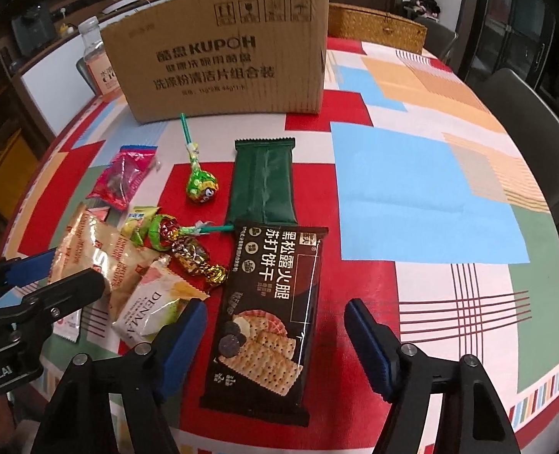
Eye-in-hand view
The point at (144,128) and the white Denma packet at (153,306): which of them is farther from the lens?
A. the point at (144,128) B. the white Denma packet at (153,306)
A
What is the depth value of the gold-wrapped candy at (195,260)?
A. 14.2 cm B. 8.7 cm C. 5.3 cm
A
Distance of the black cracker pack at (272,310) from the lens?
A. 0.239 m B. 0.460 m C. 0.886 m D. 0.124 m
D
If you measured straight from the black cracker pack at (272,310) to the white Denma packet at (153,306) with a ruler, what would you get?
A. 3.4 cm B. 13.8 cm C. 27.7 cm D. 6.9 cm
D
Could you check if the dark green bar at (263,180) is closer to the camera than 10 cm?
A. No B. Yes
A
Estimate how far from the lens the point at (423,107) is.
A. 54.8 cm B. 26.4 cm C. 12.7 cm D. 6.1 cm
B
